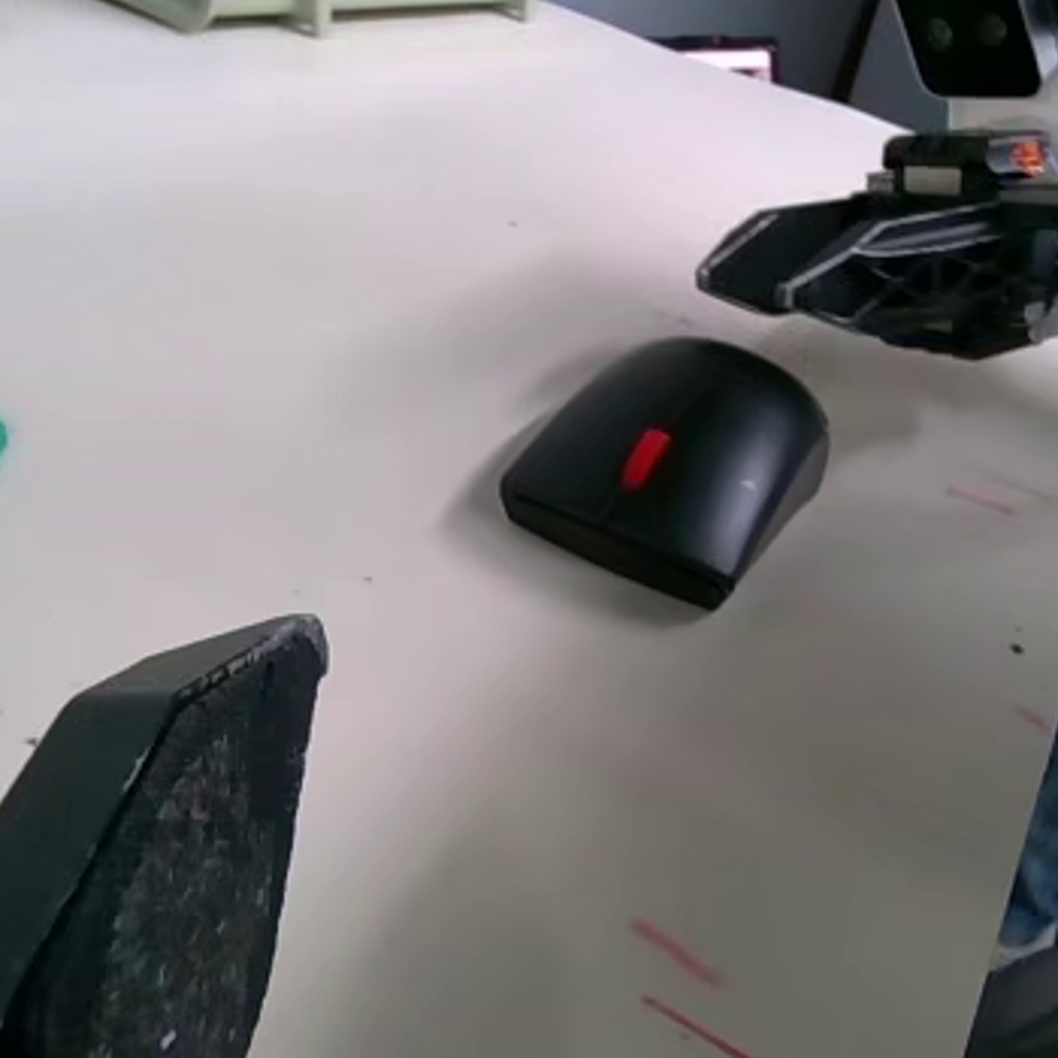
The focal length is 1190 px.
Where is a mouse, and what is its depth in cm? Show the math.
Location: (669, 470)
Endpoints: (584, 391), (767, 545)
Size in the image = √((767 − 584)² + (545 − 391)²) = 239 px
True size ≈ 5.7 cm
Distance from the camera = focal length × true size ÷ size in the image = 1190 × 5.7 ÷ 239 = 28.4 cm
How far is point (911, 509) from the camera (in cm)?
31.5
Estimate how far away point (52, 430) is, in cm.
24.7
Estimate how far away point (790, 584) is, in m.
0.270
